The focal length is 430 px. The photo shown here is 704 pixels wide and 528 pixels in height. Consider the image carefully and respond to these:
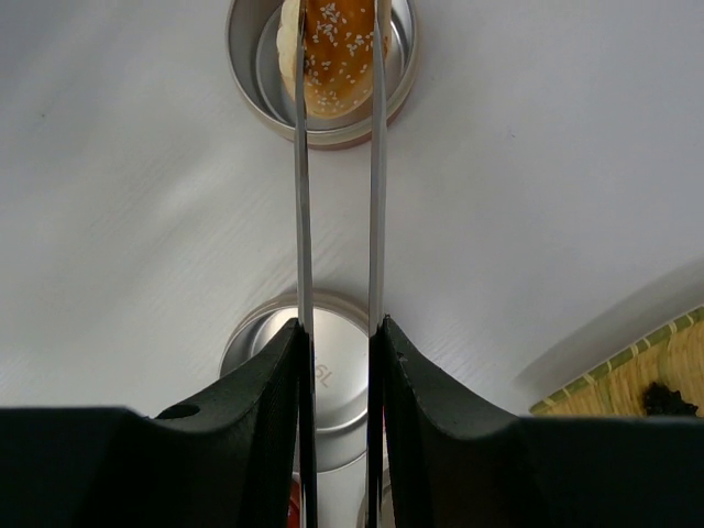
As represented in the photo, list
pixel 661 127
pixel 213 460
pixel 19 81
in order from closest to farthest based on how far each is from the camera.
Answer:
pixel 213 460 < pixel 661 127 < pixel 19 81

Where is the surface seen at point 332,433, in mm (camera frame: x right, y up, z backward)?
(-14, -119, -309)

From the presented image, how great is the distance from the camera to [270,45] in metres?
0.29

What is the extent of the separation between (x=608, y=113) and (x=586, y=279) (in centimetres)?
11.2

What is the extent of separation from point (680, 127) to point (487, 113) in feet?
0.41

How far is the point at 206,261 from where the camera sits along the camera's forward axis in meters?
0.32

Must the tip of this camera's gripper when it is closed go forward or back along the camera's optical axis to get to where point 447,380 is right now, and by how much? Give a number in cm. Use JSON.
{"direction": "back", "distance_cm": 5.5}

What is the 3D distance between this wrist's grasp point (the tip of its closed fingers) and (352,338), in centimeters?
16.5

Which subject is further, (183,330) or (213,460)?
(183,330)

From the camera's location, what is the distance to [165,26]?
30.1 centimetres

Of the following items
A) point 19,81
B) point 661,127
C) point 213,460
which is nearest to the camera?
point 213,460

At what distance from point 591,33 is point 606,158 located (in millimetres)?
82

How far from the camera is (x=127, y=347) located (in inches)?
12.82

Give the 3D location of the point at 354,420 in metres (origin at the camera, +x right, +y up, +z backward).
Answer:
(0.002, -0.110, -0.310)

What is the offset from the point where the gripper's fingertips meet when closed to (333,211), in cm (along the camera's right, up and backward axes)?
(-0.9, 6.0, -15.6)

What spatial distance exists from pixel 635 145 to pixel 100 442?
0.34 m

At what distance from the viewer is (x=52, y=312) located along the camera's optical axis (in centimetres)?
32.7

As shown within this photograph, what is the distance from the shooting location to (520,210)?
0.967ft

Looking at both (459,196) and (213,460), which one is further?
(459,196)

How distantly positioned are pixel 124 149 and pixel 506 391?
327 mm

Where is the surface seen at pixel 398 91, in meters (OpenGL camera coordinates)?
(0.027, 0.101, -0.246)

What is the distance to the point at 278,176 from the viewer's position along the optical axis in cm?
30.5

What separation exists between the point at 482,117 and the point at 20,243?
352mm

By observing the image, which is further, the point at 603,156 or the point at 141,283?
the point at 141,283

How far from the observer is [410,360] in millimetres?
105

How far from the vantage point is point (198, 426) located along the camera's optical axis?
0.06 m

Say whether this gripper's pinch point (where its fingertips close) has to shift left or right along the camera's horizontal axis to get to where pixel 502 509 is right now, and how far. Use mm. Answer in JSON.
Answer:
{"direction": "right", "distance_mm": 16}
